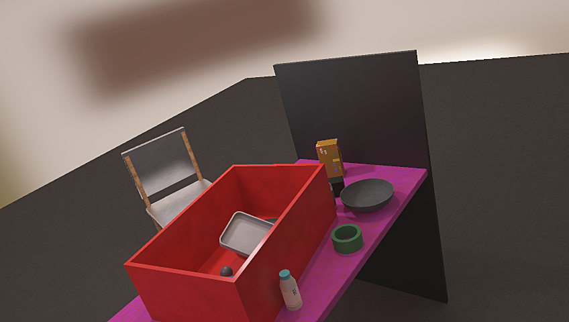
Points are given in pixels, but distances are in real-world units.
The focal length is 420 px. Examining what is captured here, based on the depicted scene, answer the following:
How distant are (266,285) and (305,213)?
0.957 feet

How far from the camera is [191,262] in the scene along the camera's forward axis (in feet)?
4.747

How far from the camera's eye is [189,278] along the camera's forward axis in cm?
109.9

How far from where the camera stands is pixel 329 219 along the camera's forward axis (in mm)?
1510

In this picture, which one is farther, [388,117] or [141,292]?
[388,117]

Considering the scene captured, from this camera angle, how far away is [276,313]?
118.4 centimetres

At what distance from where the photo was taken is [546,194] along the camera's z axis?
251.8 centimetres

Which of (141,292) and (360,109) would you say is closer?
(141,292)

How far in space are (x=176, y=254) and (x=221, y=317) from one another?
0.339m

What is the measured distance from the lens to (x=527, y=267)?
2.061 meters

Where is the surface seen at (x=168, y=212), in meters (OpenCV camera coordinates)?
(-0.700, 0.315, 2.548)

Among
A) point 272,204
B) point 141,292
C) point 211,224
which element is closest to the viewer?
point 141,292

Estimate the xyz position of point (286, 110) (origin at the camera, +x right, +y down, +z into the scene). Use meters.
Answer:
(0.011, -0.240, 1.997)

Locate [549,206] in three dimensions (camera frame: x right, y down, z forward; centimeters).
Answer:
(152.2, 26.0, 242.0)

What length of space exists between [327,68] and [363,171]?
0.465 meters

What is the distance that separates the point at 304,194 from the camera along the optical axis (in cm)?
134.7

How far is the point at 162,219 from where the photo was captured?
2497 millimetres

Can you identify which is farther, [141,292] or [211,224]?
[211,224]

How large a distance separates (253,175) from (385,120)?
22.76 inches

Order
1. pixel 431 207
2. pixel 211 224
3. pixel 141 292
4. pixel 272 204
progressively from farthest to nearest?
1. pixel 431 207
2. pixel 272 204
3. pixel 211 224
4. pixel 141 292

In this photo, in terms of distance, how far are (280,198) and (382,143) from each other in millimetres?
497

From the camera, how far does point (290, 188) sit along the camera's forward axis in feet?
5.210

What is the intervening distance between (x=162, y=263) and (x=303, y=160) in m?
0.940
